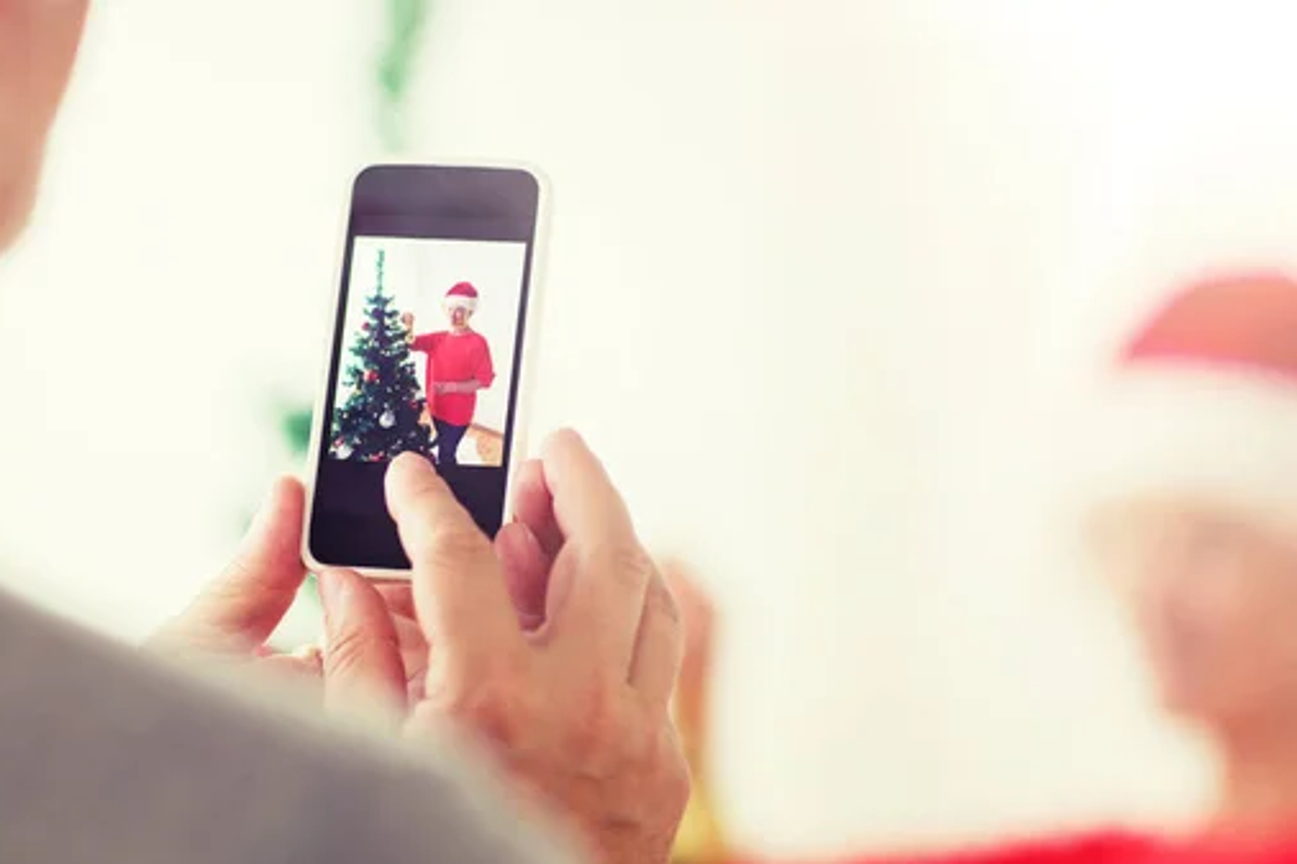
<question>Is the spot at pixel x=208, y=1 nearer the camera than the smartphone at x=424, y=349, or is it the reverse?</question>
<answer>the smartphone at x=424, y=349</answer>
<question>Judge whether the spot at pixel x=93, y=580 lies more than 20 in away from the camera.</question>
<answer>yes</answer>
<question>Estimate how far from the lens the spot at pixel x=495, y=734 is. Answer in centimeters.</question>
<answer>~52.0 cm</answer>
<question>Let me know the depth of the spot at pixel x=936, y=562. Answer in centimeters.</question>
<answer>~65.0 cm</answer>
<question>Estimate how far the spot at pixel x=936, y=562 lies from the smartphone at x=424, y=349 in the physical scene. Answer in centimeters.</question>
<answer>~16.8 cm</answer>
